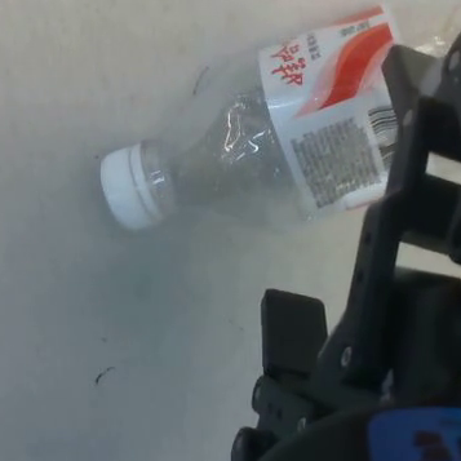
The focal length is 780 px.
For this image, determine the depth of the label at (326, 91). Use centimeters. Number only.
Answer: 26.0
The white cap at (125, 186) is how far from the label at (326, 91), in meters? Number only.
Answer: 0.085
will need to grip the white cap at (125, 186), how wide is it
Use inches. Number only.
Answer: 0.7
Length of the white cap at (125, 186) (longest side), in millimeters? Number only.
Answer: 31
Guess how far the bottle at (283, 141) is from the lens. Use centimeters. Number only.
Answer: 26.7
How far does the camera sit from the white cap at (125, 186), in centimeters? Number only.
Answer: 29.7
